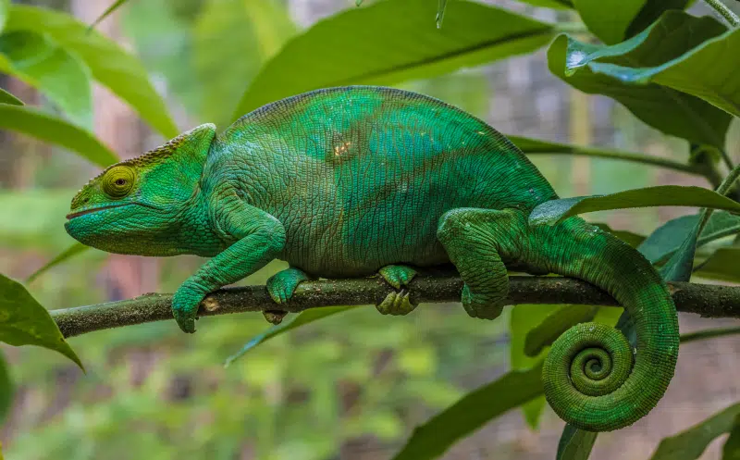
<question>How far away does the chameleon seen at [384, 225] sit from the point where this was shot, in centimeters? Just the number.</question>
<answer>54.4</answer>
